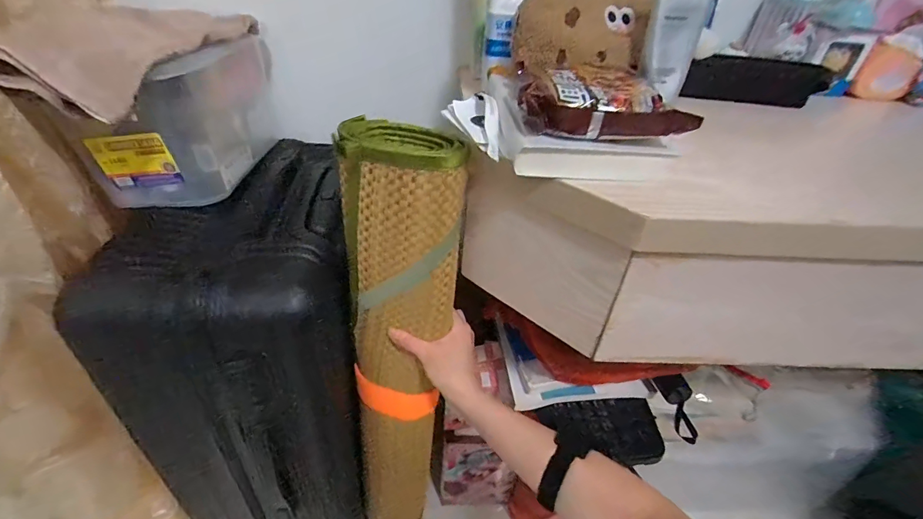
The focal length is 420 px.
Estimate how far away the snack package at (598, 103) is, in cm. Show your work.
Edge pixels: (524, 116), (702, 117)
Physical size ~ 16.5 cm
Size in the image = sqrt((702 - 524)**2 + (117 - 116)**2) = 178 px
Distance = focal length * physical size / size in the image = 420 * 16.5 / 178 = 38.9 cm
